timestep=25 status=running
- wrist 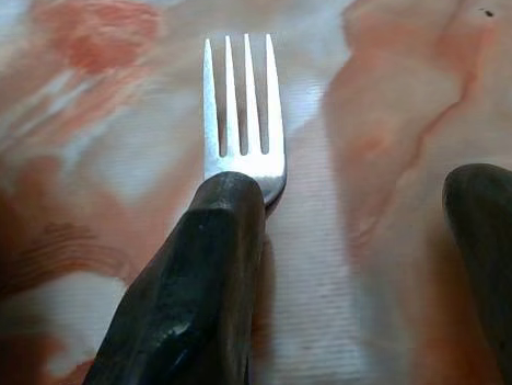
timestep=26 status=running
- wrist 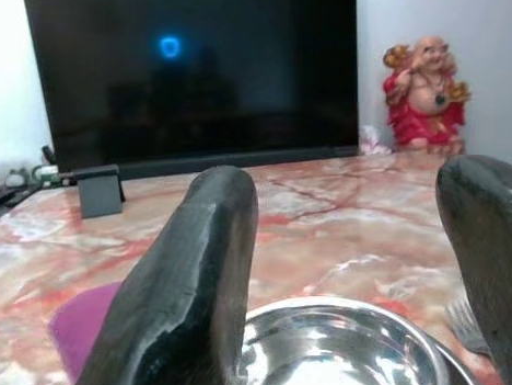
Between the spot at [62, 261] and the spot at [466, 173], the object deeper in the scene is the spot at [62, 261].
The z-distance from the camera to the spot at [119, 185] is 78.0 centimeters.
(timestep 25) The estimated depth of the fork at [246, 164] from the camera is 12.3 centimeters.
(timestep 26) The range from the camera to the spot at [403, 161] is 93.3 centimeters.
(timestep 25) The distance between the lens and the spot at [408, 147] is 12.4 centimeters.
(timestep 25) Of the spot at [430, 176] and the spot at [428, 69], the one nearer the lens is the spot at [430, 176].
